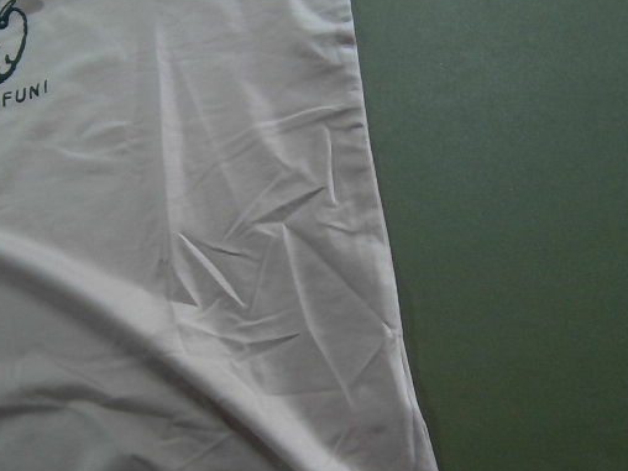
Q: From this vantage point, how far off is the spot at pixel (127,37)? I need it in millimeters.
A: I'd estimate 342 millimeters.
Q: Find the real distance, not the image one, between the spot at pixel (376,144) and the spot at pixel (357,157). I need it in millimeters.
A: I'd say 12 millimeters.
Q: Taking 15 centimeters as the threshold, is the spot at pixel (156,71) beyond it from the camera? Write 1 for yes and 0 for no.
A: 1
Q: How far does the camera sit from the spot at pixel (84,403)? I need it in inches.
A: About 11.0 inches.
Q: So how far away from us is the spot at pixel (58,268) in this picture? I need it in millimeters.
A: Close to 305 millimeters.
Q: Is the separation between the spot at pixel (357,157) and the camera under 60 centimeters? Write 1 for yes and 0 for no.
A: 1
